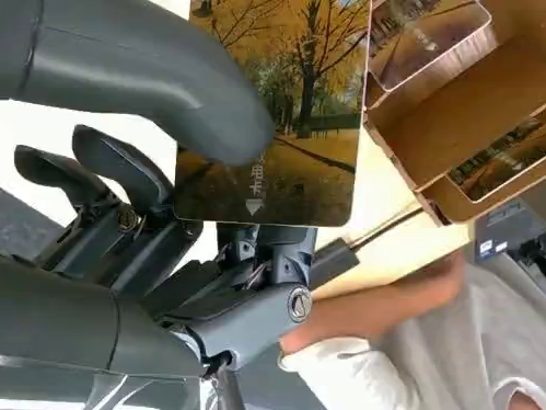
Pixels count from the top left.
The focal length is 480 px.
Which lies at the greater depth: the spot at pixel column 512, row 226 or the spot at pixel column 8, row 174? spot at pixel column 512, row 226
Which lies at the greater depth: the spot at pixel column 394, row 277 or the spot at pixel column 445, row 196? spot at pixel column 394, row 277
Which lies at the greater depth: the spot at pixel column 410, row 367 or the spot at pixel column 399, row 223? spot at pixel column 410, row 367
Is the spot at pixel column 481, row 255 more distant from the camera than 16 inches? yes
